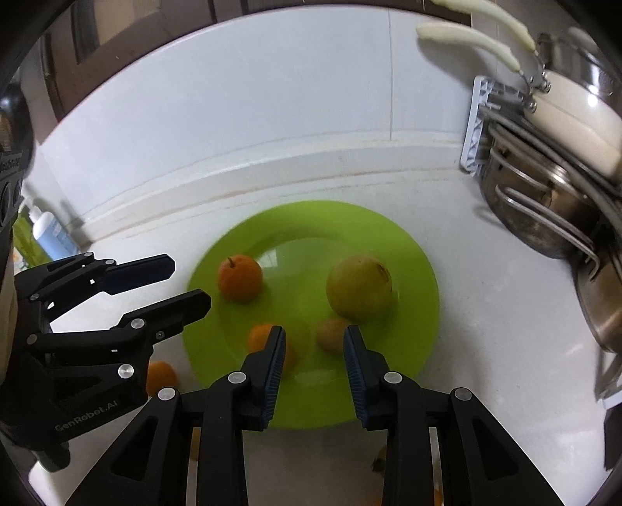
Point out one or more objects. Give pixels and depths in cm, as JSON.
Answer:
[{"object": "green plate", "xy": [412, 249], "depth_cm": 20.2}]

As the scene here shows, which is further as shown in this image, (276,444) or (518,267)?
(518,267)

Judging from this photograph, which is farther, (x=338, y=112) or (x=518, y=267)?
(x=338, y=112)

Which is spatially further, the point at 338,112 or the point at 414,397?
the point at 338,112

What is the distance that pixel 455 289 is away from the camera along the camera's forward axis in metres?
0.192

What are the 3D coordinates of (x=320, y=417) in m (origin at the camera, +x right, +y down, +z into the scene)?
(0.004, 0.093, 0.129)

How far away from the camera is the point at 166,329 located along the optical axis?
0.097 m

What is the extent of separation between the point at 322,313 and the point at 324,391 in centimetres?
6.4

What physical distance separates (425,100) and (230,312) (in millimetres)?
357

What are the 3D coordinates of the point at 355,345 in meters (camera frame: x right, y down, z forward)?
(0.018, 0.034, 0.099)

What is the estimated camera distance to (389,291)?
0.159 meters

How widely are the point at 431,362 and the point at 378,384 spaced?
112 millimetres

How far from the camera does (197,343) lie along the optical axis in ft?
0.554

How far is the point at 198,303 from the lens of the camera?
120 millimetres

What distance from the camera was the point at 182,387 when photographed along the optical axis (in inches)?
6.38

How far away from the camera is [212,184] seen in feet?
0.998

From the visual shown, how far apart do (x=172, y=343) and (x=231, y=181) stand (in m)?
0.225

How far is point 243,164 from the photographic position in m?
0.293
